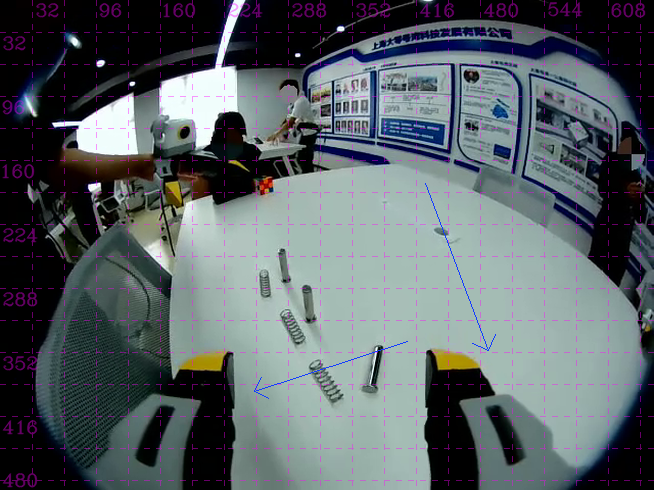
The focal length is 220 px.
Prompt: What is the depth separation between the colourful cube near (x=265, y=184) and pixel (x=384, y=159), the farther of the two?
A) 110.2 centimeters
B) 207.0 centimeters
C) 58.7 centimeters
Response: B

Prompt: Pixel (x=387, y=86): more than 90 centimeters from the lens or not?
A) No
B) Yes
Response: B

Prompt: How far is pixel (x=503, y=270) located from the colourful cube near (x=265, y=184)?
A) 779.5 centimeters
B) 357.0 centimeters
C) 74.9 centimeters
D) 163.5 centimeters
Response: C

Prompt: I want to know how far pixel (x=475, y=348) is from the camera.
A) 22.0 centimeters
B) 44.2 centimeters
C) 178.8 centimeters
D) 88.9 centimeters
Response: A

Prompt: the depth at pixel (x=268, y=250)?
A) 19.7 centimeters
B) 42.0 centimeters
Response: B

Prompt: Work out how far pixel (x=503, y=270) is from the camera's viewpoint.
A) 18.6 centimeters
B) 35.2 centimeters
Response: B

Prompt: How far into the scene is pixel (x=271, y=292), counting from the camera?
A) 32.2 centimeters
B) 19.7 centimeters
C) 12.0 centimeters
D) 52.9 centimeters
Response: A

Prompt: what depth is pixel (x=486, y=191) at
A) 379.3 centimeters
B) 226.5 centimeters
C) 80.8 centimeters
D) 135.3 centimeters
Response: C

